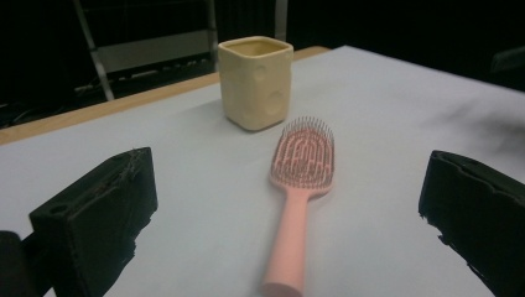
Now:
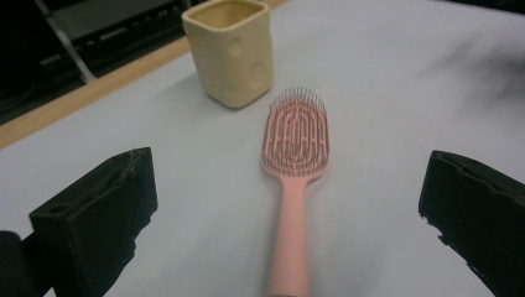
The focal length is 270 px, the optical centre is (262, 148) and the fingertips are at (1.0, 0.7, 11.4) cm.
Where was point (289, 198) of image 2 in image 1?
[291, 205]
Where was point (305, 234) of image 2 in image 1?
[304, 236]
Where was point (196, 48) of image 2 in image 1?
[225, 73]
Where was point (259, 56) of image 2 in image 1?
[279, 86]
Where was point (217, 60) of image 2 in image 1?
[242, 81]
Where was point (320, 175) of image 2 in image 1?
[323, 191]
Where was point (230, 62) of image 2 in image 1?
[253, 85]
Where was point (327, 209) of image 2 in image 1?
[328, 223]
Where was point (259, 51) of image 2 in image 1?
[279, 82]
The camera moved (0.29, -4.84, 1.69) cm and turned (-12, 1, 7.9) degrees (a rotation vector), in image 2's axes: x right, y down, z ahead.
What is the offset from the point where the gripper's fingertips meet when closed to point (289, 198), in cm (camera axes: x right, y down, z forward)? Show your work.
In image 1: (291, 205)
Lens distortion: small
Corrected for the turn = (291, 205) rotated by (12, -1, -7.9) degrees = (289, 144)
Parallax in y = 144 − 198 = -54 px
Pixels from centre = 144 − 148 = -4 px
Depth = (focal length × move down − pixels from centre × move ahead) / parallax = (270 × (-4.84) − (-4) × 1.69) / (-54) = (-1306.8 − (-6.76)) / (-54) = -1300.04 / (-54) = 24.1 cm
Right of the camera = (x − centre x) × depth / focal length = (289 − 262) × 24.1 / 270 = 2.4 cm
Down from the camera = (y − centre y) × depth / focal length = (198 − 148) × 24.1 / 270 = 4.5 cm
From the fingertips = (right, down, depth) − fingertips = (2.4, 4.5, 24.1) − (1.0, 0.7, 11.4) = (1.4, 3.8, 12.7) cm
Would closing now pinch that exact spot? no
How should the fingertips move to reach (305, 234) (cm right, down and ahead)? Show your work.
In image 1: (304, 236)
Lens distortion: small
Corrected for the turn = (304, 236) rotated by (12, -1, -7.9) degrees = (305, 171)
Parallax in y = 171 − 234 = -63 px
Pixels from centre = 171 − 148 = 23 px
Depth = (focal length × move down − pixels from centre × move ahead) / parallax = (270 × (-4.84) − 23 × 1.69) / (-63) = (-1306.8 − 38.87) / (-63) = -1345.67 / (-63) = 21.4 cm
Right of the camera = (x − centre x) × depth / focal length = (305 − 262) × 21.4 / 270 = 3.4 cm
Down from the camera = (y − centre y) × depth / focal length = (234 − 148) × 21.4 / 270 = 6.8 cm
From the fingertips = (right, down, depth) − fingertips = (3.4, 6.8, 21.4) − (1.0, 0.7, 11.4) = (2.4, 6.1, 10.0) cm
Would closing now pinch that exact spot? no
